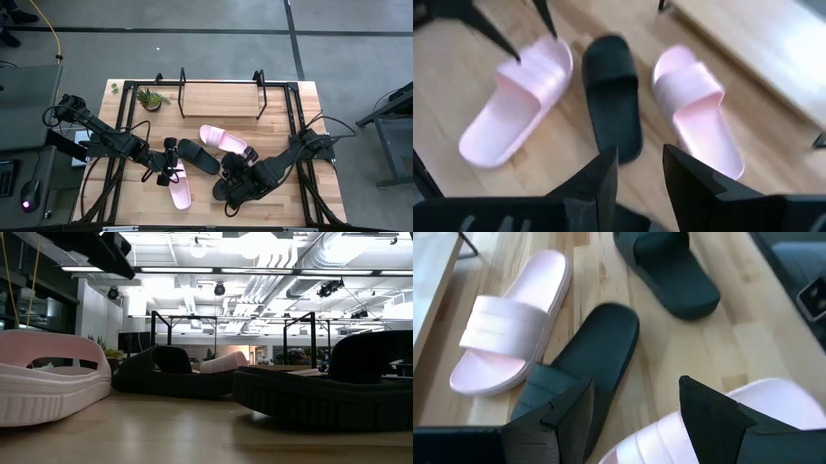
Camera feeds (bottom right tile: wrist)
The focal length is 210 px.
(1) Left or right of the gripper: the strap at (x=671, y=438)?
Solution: right
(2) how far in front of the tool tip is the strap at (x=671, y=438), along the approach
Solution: 5.9 cm
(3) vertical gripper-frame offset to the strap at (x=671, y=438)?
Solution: down 9.0 cm
